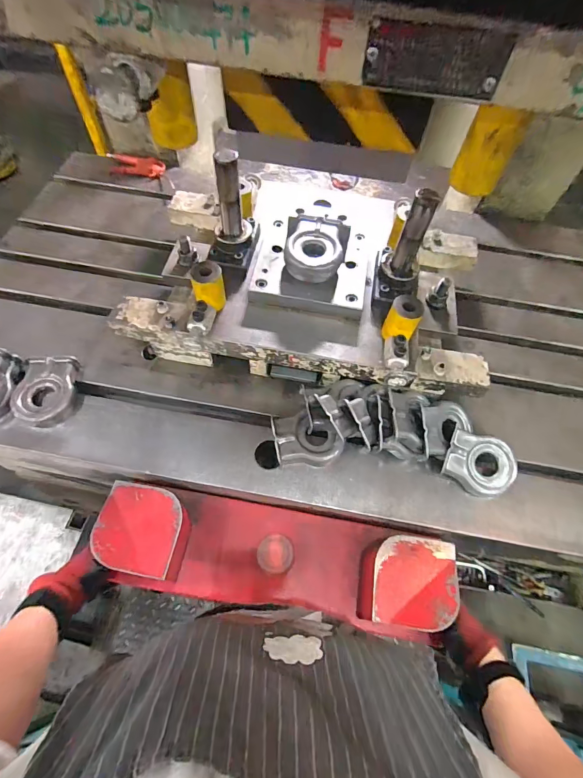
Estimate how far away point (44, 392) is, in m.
0.62
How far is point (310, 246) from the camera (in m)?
0.64
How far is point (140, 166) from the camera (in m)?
0.96
